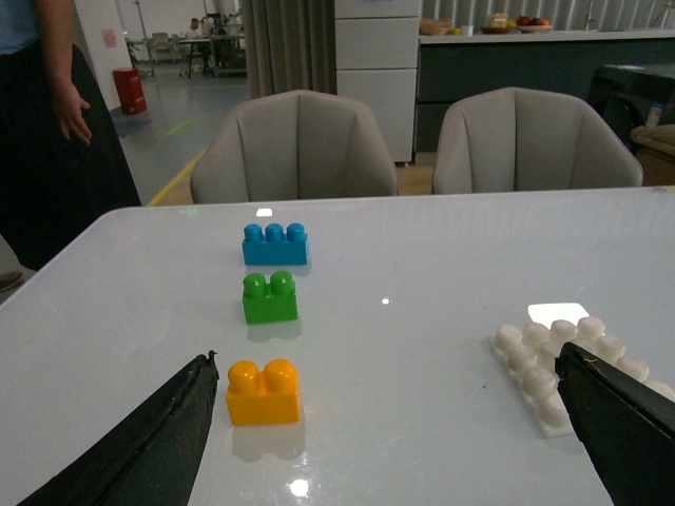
1. Planning a pinch grasp on the yellow block at x=262, y=391: how wide is it (inches)?
2.5in
2. How far away from the viewer does the yellow block at x=262, y=391 sit (inches)?
14.5in
